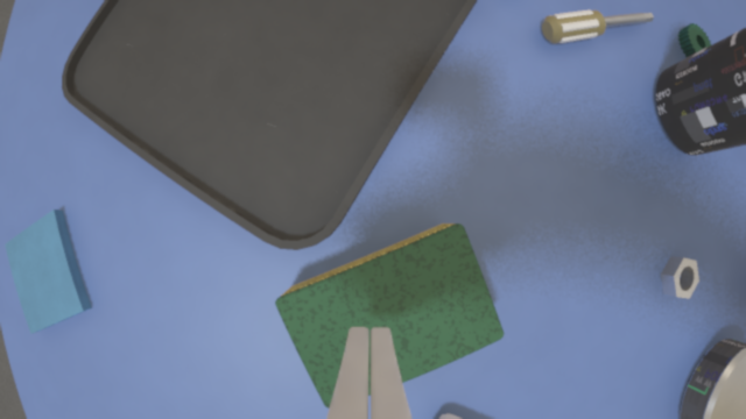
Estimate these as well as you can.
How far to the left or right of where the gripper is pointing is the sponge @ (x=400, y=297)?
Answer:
1.3 centimeters to the right
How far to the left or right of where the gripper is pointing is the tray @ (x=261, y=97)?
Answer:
5.9 centimeters to the left
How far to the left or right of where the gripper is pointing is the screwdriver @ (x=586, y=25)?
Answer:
13.0 centimeters to the right
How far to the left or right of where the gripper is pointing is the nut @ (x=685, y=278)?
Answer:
21.5 centimeters to the right
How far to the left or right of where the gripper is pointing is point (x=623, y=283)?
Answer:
15.7 centimeters to the right
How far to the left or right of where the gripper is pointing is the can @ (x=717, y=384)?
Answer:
24.3 centimeters to the right
